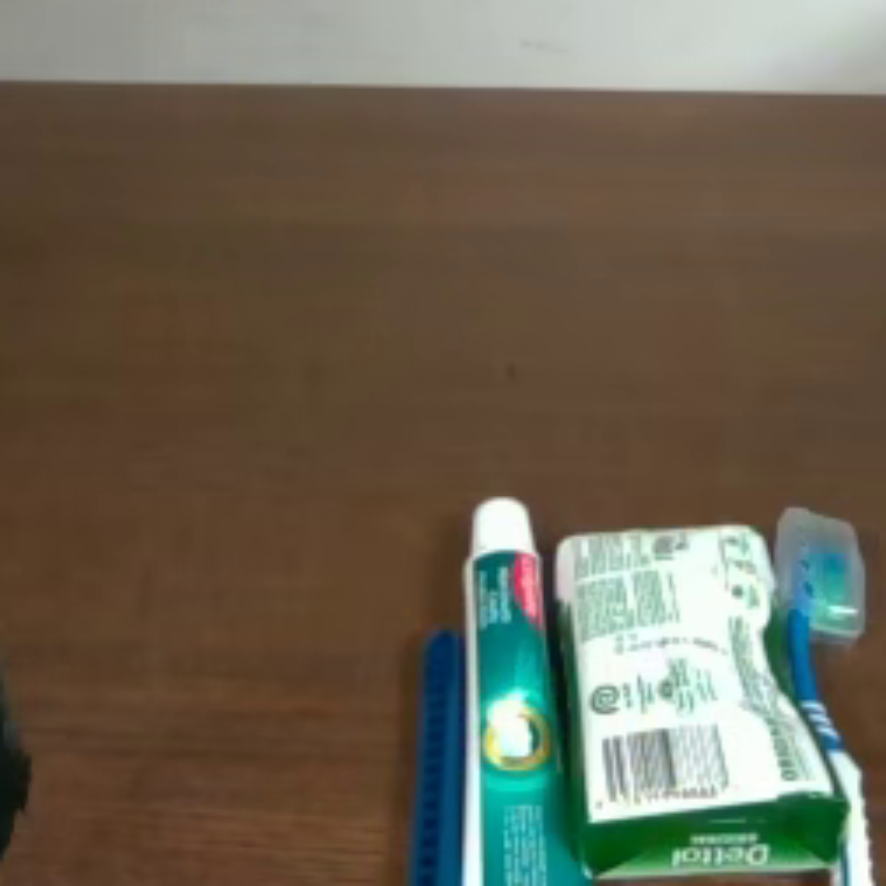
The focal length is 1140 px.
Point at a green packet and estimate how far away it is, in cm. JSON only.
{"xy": [705, 796], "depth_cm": 23.4}
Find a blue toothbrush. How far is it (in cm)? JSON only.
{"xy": [817, 544], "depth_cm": 32.0}
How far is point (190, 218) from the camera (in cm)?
50.2
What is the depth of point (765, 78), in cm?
61.7
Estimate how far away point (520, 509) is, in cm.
32.2
